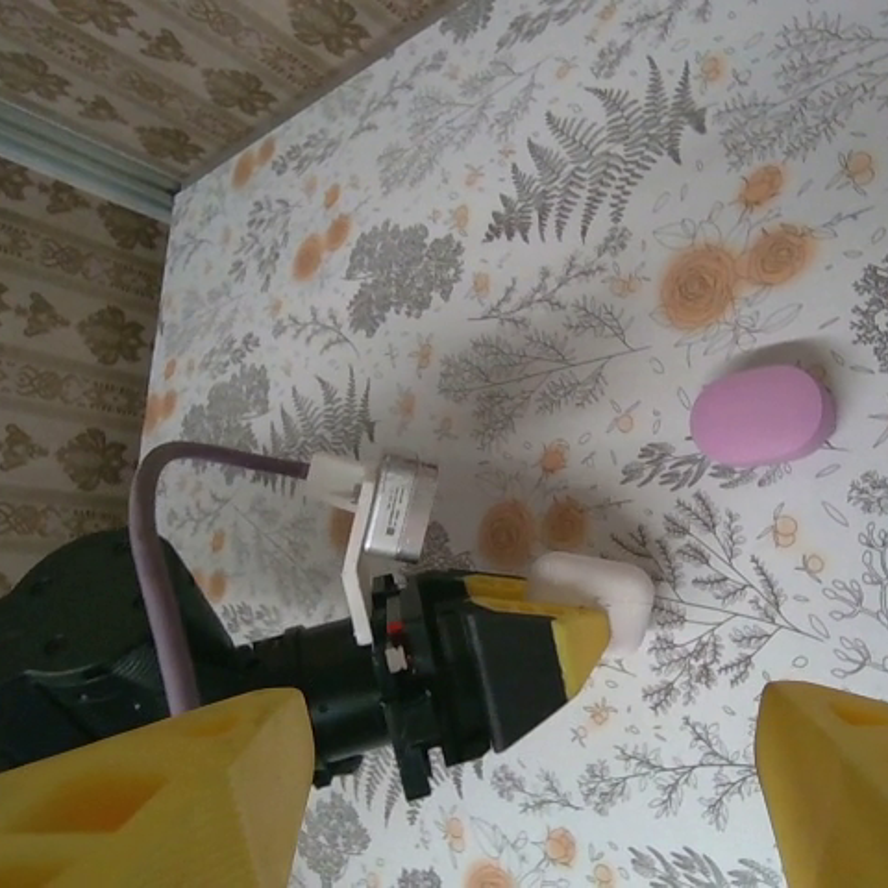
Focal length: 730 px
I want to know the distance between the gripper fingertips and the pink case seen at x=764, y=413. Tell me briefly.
23.9 cm.

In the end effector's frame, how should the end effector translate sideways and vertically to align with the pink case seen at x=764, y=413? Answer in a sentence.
Move the gripper 10.2 cm to the right and 4.6 cm down.

